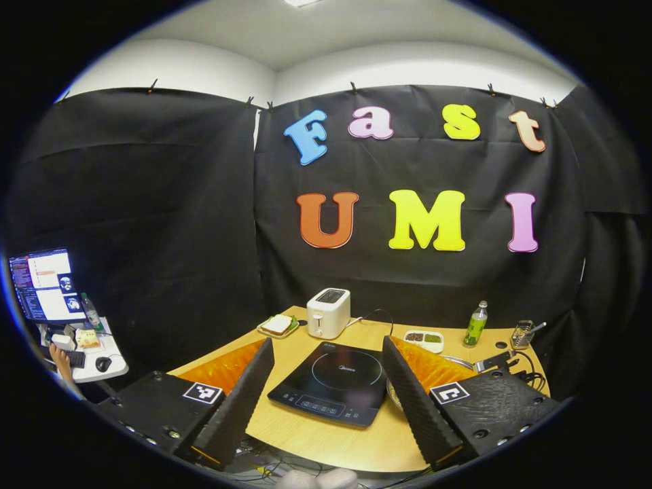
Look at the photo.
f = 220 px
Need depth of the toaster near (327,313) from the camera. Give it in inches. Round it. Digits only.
28
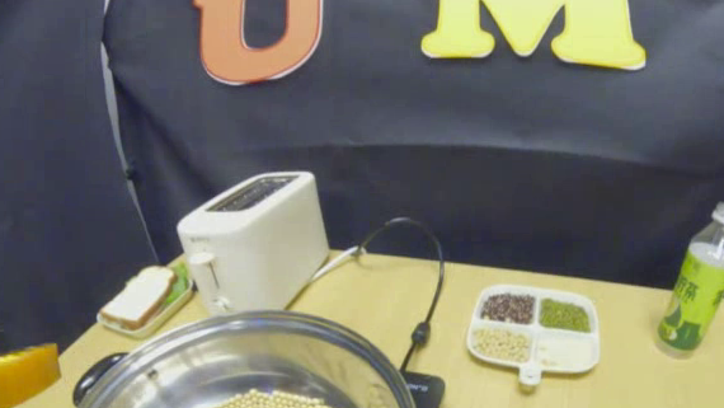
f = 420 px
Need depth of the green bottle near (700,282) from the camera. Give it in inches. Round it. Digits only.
13
